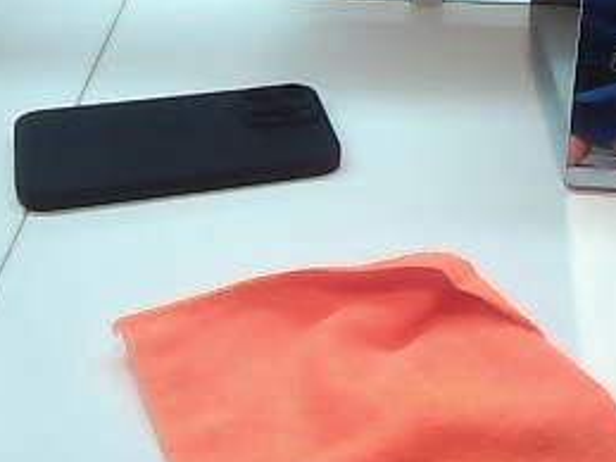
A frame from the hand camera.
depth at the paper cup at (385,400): Paper cup not visible
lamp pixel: Not in view
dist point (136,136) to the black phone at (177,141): 2.2cm
